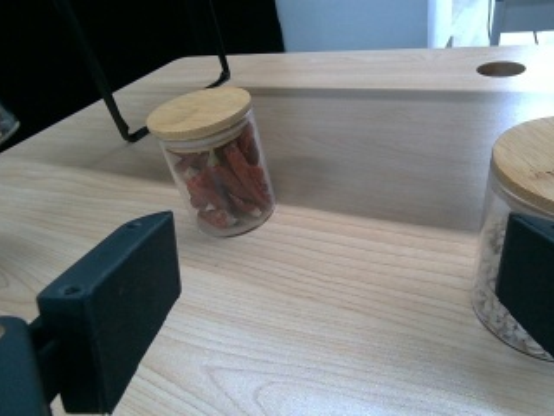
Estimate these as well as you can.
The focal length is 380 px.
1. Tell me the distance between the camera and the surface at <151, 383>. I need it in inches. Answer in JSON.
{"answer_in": 7.5}
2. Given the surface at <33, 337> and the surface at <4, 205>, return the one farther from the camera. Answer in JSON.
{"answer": "surface at <4, 205>"}
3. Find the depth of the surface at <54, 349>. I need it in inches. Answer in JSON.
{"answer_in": 2.5}
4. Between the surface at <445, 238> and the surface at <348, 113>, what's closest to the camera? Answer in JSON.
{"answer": "surface at <445, 238>"}
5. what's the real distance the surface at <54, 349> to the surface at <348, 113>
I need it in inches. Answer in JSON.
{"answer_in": 14.7}
